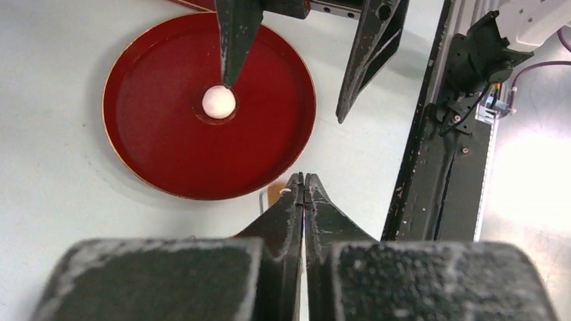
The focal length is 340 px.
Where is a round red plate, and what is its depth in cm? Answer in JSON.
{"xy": [207, 159], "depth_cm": 48.2}
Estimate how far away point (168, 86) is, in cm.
50.7
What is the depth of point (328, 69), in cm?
57.3
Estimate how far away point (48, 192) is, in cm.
43.3
